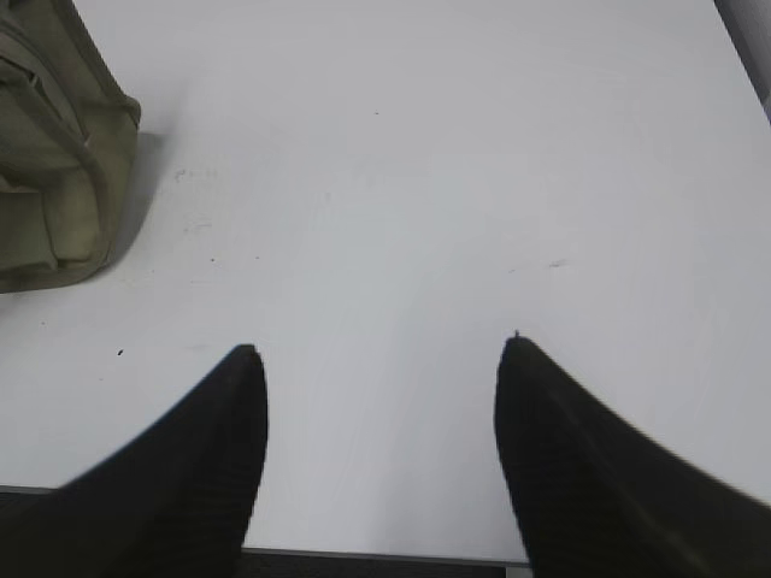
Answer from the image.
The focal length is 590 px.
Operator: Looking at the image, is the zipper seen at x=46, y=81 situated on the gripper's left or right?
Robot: left
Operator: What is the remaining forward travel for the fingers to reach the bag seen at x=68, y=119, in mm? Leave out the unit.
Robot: 259
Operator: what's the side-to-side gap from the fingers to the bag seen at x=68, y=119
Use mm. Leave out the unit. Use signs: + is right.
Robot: -179
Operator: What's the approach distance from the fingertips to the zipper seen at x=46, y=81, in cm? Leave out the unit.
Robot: 24.6
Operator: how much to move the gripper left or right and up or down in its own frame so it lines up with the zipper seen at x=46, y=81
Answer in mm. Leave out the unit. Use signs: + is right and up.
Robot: [-180, 31]
